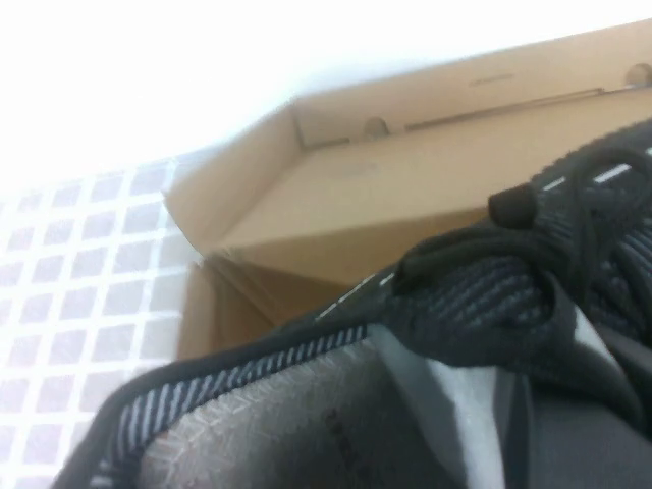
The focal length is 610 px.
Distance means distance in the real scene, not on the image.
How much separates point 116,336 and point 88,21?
254 millimetres

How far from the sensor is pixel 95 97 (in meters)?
0.55

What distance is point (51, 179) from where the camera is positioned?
661mm

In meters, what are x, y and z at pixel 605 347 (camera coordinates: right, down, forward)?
(0.047, 0.016, 0.101)

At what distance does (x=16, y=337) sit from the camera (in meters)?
0.57

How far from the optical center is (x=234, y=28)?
0.46 meters

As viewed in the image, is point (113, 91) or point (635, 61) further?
point (113, 91)

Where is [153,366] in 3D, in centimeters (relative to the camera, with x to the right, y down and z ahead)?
(-13.1, 9.2, 49.2)

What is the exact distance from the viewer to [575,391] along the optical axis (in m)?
0.09

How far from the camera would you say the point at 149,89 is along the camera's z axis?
527mm

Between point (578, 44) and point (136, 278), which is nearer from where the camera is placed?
point (578, 44)

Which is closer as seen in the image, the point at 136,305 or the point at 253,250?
the point at 253,250

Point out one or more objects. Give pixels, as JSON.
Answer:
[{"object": "box", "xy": [408, 195]}, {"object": "held sneaker", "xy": [490, 285]}]

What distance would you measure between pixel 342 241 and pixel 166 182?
312mm

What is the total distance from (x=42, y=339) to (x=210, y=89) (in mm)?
271

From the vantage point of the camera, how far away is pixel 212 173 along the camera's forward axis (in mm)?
413

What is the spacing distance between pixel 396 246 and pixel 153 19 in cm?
28.0

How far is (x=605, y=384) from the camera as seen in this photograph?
0.302 ft
